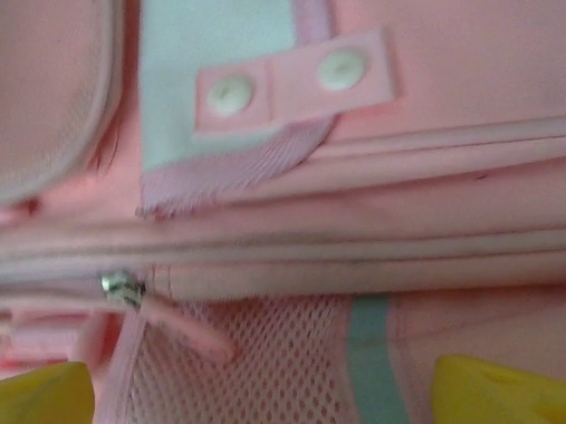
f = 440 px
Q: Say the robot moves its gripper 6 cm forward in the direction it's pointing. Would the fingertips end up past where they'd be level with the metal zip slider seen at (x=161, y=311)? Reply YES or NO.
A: YES.
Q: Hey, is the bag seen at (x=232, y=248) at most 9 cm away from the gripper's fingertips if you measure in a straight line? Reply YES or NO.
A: YES.
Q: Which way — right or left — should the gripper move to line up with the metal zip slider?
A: left
